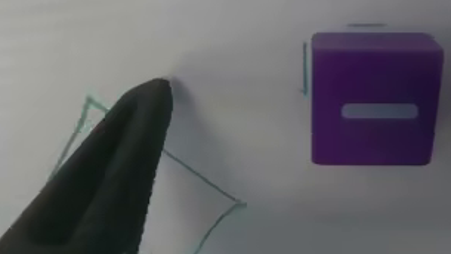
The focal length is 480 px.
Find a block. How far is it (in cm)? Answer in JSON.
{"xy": [374, 68], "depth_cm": 10.8}
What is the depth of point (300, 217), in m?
0.14
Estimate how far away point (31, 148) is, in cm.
13.7
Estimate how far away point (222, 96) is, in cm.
12.9
